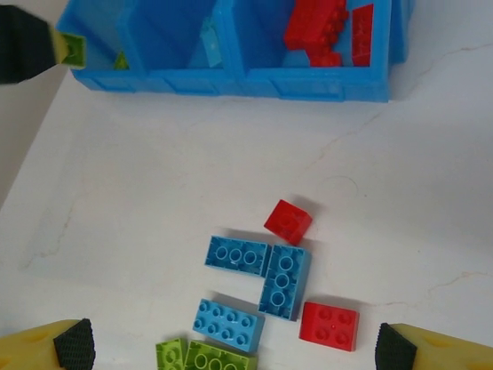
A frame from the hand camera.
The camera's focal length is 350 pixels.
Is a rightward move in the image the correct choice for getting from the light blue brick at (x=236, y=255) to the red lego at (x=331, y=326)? yes
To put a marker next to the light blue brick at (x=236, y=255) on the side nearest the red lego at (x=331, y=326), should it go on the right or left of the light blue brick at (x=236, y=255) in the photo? right
